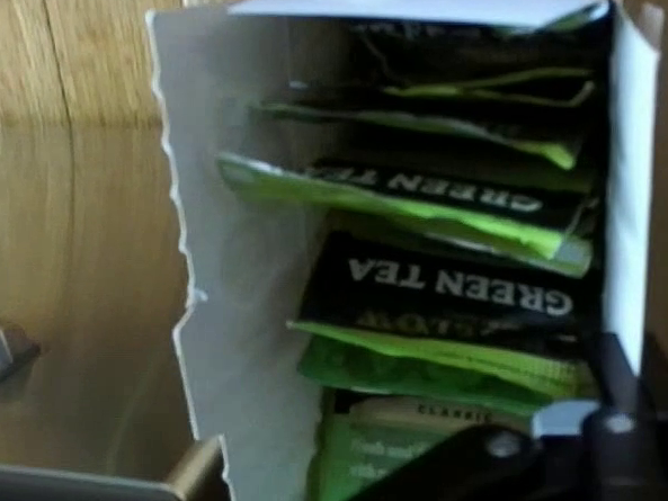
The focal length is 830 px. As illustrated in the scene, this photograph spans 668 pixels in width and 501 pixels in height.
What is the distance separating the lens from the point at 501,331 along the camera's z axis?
171 mm

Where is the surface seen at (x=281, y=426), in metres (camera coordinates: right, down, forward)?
(-0.012, 0.041, 0.197)

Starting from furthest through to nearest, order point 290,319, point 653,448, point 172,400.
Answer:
1. point 172,400
2. point 290,319
3. point 653,448

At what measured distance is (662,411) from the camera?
127 mm

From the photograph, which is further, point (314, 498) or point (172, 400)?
point (172, 400)

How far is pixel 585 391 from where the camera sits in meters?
0.159

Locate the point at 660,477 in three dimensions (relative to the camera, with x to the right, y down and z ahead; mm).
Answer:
(42, 29, 100)

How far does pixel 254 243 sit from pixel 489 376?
0.190ft

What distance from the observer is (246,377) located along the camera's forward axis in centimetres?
18.4

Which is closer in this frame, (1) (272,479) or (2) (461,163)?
(2) (461,163)

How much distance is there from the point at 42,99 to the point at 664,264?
2.518 feet

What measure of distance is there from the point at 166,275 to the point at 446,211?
315 mm

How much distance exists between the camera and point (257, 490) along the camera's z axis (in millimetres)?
194

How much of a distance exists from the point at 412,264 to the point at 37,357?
0.216 meters

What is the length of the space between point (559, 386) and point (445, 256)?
0.038 meters

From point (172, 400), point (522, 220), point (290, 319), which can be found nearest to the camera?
point (522, 220)

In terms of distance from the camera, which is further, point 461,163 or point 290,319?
point 290,319

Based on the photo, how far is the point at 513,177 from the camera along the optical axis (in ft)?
0.544

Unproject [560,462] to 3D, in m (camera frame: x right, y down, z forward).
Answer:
(0.034, 0.032, 0.120)

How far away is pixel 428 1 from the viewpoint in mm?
145

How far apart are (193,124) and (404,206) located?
0.139 feet

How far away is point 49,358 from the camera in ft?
1.142

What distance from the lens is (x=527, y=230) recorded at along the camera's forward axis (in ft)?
0.509
